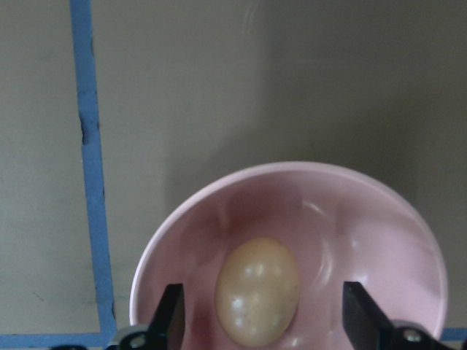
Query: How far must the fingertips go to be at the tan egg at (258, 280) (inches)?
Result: 0.3
